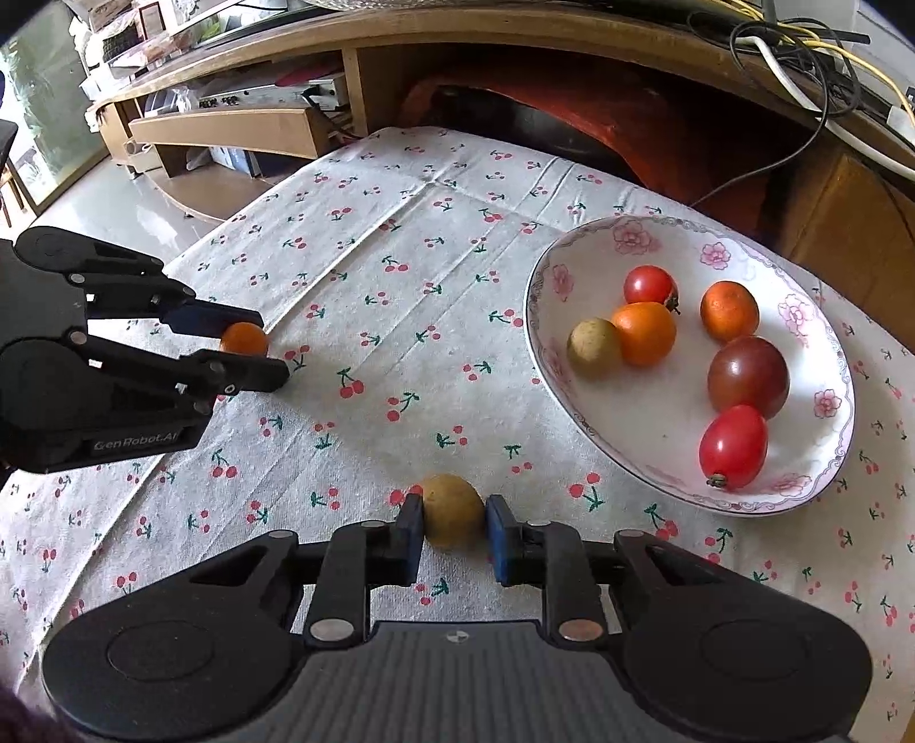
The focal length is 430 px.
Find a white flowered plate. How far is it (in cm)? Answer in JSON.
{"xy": [646, 419], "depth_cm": 18.0}
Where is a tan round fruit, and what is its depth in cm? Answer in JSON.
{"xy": [452, 506], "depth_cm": 14.2}
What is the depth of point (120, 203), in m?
1.216
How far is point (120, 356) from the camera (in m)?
0.115
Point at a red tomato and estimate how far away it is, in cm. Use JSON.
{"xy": [735, 442], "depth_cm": 13.9}
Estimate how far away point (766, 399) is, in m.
0.147
